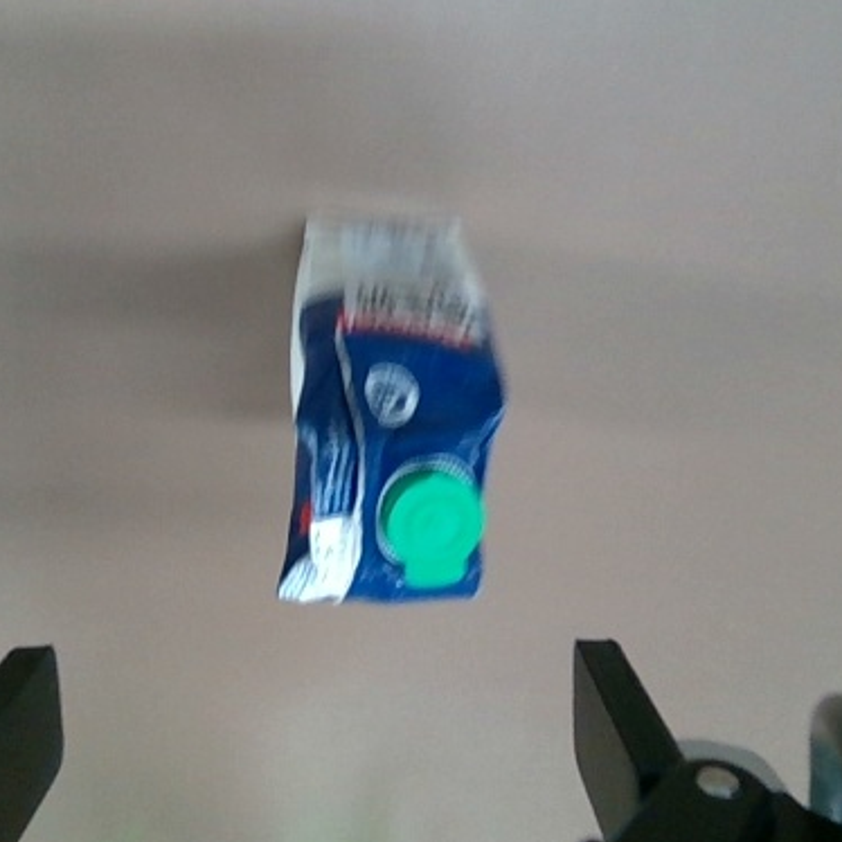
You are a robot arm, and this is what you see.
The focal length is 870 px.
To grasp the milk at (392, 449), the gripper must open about 0.063 metres.
